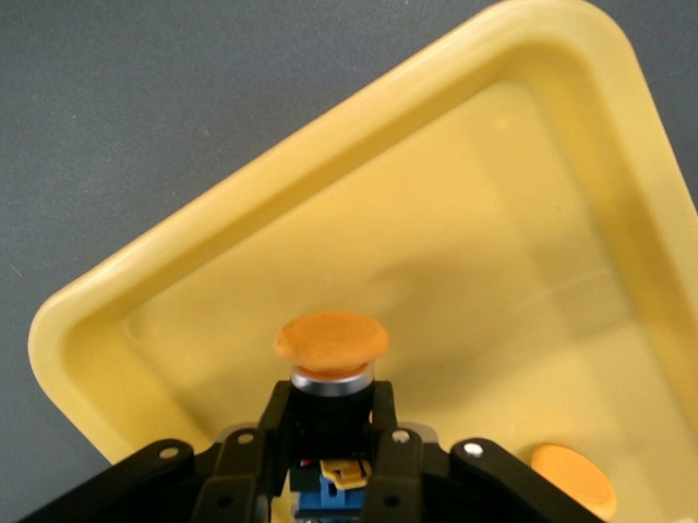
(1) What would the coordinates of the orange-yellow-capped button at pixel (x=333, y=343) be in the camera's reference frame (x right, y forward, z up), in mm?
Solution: (-6, 142, -27)
